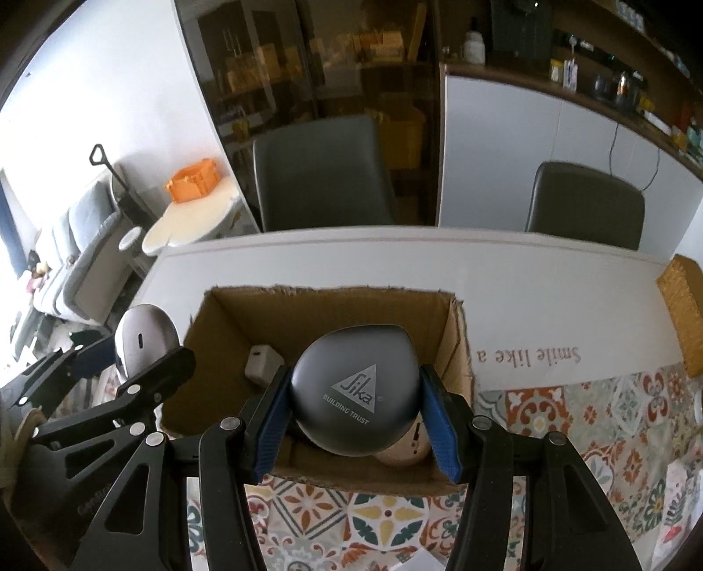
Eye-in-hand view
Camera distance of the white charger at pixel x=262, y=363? 29.1 cm.
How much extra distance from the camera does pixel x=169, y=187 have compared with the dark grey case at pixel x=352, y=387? 104.0 cm.
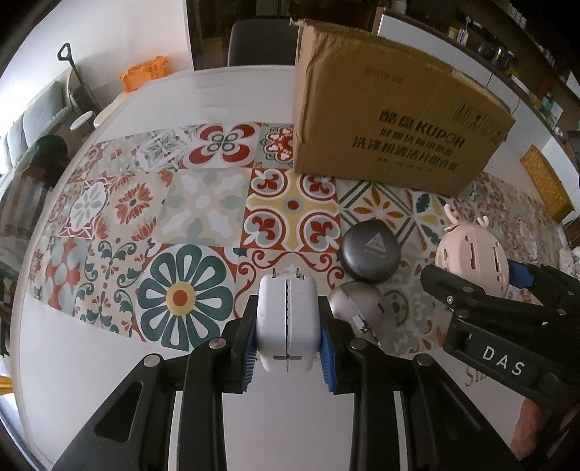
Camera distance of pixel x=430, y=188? 22.4 cm.
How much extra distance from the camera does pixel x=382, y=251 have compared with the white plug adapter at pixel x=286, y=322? 7.4 cm.
